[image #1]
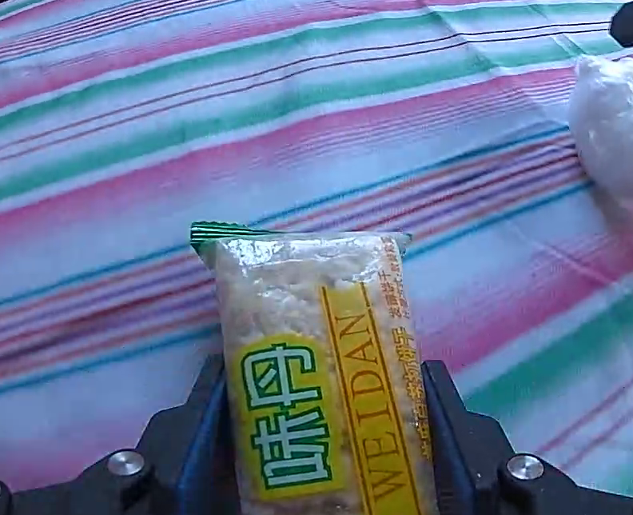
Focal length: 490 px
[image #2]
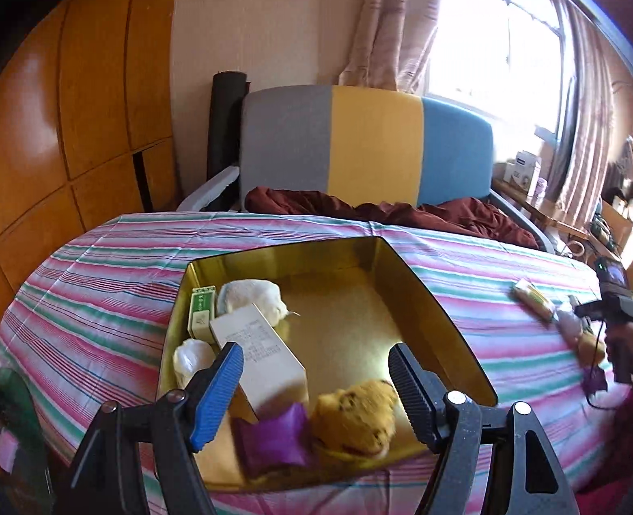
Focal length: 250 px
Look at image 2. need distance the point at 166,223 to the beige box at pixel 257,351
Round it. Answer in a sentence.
The distance from the point at 166,223 to the beige box at pixel 257,351 is 47 centimetres.
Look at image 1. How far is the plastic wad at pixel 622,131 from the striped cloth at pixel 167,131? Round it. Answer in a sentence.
The plastic wad at pixel 622,131 and the striped cloth at pixel 167,131 sit about 17 centimetres from each other.
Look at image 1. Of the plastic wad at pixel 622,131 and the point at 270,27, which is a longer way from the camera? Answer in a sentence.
From the camera's viewpoint, the farther of the plastic wad at pixel 622,131 and the point at 270,27 is the point at 270,27.
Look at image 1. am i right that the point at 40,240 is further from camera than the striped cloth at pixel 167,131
No.
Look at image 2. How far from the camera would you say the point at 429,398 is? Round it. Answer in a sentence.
The depth of the point at 429,398 is 7 centimetres.
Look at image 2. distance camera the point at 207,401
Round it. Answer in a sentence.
The point at 207,401 lies at roughly 7 centimetres from the camera.
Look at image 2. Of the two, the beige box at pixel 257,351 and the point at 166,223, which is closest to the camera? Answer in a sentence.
Looking at the beige box at pixel 257,351 and the point at 166,223, the camera sits closer to the beige box at pixel 257,351.
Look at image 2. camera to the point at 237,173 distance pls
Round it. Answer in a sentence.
The distance from the camera to the point at 237,173 is 96 centimetres.
